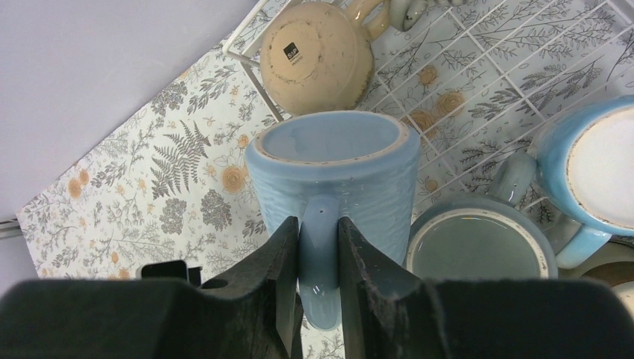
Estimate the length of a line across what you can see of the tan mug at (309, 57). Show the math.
Physical size ≈ 9.4 cm
Opposite edges: (260, 60), (372, 55)
Size in pixels = √((372 - 260)² + (60 - 55)²) = 112 px
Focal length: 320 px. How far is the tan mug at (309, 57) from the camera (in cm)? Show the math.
Distance from the camera = focal length × physical size / size in pixels = 320 × 9.4 / 112 = 26.9 cm
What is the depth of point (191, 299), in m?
0.039
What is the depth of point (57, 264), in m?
0.677
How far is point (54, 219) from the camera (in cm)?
66.2
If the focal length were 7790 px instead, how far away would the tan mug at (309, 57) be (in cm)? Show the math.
Distance from the camera = focal length × physical size / size in pixels = 7790 × 9.4 / 112 = 653.8 cm
